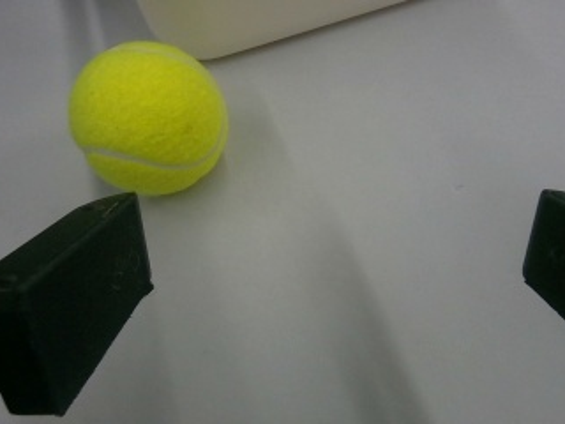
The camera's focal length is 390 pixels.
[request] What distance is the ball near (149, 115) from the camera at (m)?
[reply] Estimated at 0.152 meters.
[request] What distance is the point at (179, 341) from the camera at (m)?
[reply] Estimated at 0.168 meters.
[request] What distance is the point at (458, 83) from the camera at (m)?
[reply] Estimated at 0.224 meters.
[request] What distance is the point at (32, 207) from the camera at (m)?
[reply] Estimated at 0.205 meters.
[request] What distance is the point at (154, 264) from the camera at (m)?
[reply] Estimated at 0.185 meters.
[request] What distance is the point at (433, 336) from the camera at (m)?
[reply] Estimated at 0.160 meters.
